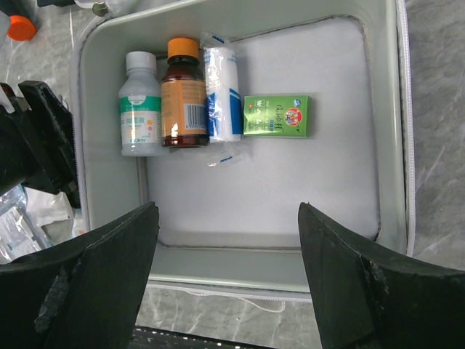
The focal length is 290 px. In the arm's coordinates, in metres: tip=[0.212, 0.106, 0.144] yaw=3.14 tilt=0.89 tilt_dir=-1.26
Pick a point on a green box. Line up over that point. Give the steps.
Green box: pixel (270, 115)
Where the gripper would land: (282, 187)
Error right in the image ~ -0.006 m
Error up in the image ~ 0.064 m
Image right, in the arm's axes = (cos(yaw), sin(yaw)) = (cos(3.14), sin(3.14)) = (-1.000, 0.002)
Image up, in the arm's axes = (-sin(yaw), cos(yaw)) = (-0.002, -1.000)
Move = error right * image right + error up * image up = -0.006 * (-1.000, 0.002) + 0.064 * (-0.002, -1.000) = (0.006, -0.064) m
Goal = tip + move = (0.212, 0.106) + (0.006, -0.064) = (0.218, 0.042) m
Distance to move = sqrt(0.006**2 + (-0.064)**2) = 0.064 m
Lined up before moving (within 0.02 m)? 0.064 >= 0.02, so no
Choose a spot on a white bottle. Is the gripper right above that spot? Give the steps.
White bottle: pixel (139, 94)
Where the gripper would land: (282, 187)
Error right in the image ~ -0.123 m
Error up in the image ~ 0.088 m
Image right, in the arm's axes = (cos(yaw), sin(yaw)) = (cos(3.14), sin(3.14)) = (-1.000, 0.002)
Image up, in the arm's axes = (-sin(yaw), cos(yaw)) = (-0.002, -1.000)
Move = error right * image right + error up * image up = -0.123 * (-1.000, 0.002) + 0.088 * (-0.002, -1.000) = (0.123, -0.088) m
Goal = tip + move = (0.212, 0.106) + (0.123, -0.088) = (0.335, 0.018) m
Distance to move = sqrt(0.123**2 + (-0.088)**2) = 0.151 m
Lined up (within 0.02 m)? 0.151 >= 0.02, so no
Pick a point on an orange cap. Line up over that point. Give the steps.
Orange cap: pixel (23, 30)
Where the gripper would land: (282, 187)
Error right in the image ~ -0.329 m
Error up in the image ~ 0.191 m
Image right, in the arm's axes = (cos(yaw), sin(yaw)) = (cos(3.14), sin(3.14)) = (-1.000, 0.002)
Image up, in the arm's axes = (-sin(yaw), cos(yaw)) = (-0.002, -1.000)
Move = error right * image right + error up * image up = -0.329 * (-1.000, 0.002) + 0.191 * (-0.002, -1.000) = (0.329, -0.192) m
Goal = tip + move = (0.212, 0.106) + (0.329, -0.192) = (0.541, -0.086) m
Distance to move = sqrt(0.329**2 + (-0.192)**2) = 0.381 m
Lined up before moving (within 0.02 m)? 0.381 >= 0.02, so no
